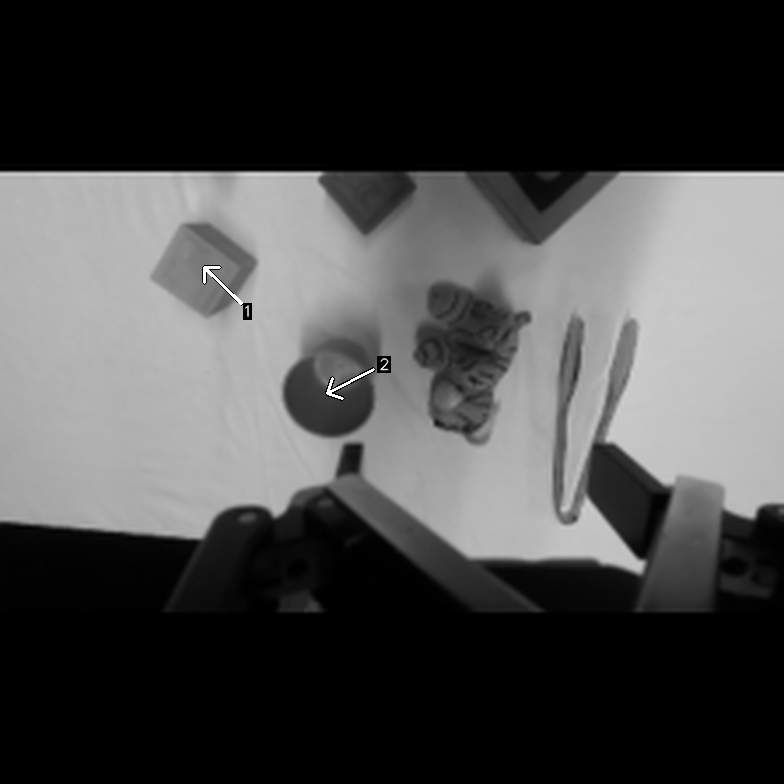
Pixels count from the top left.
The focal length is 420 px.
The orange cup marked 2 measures 8.9 cm across.
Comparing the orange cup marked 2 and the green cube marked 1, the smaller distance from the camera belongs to the green cube.
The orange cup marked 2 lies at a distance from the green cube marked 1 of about 16.1 cm.
